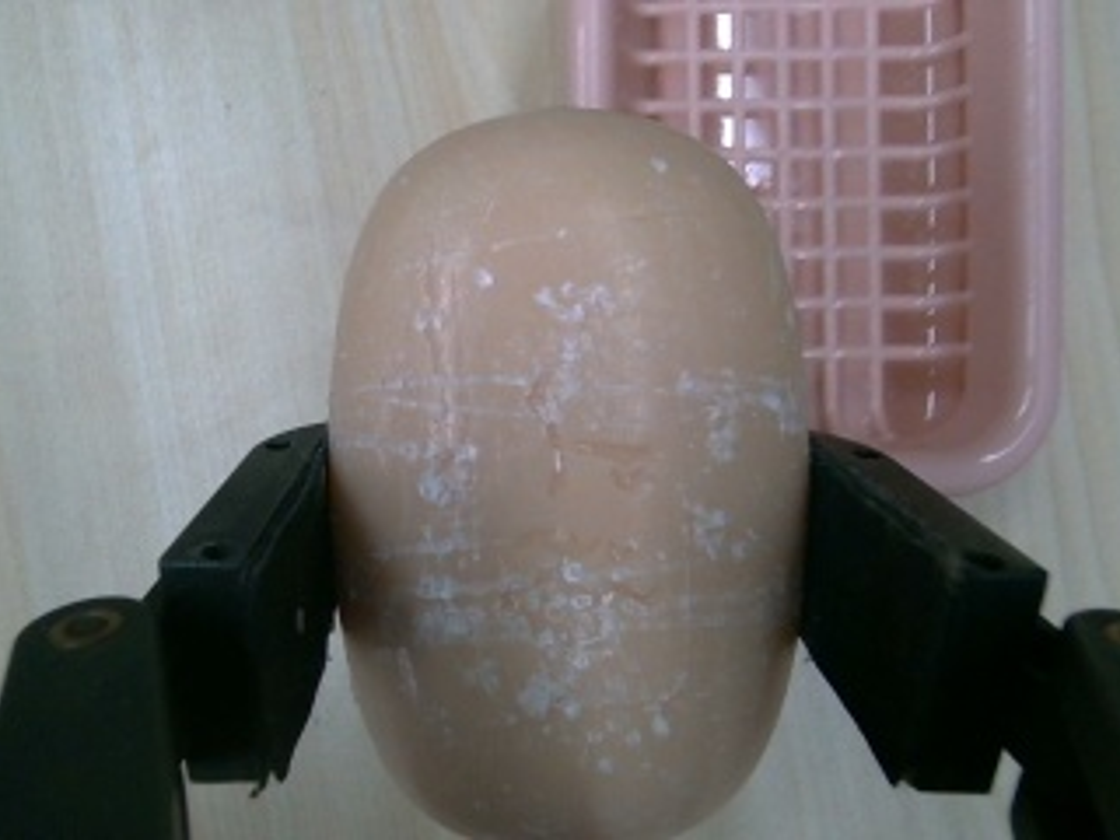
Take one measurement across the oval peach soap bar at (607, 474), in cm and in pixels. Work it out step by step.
Real size ≈ 4.9 cm
Opposite edges: (330, 474), (803, 474)
Apparent size = 803 − 330 = 473 px
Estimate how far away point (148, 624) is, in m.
0.063
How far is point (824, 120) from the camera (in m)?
0.148
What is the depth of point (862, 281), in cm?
14.8
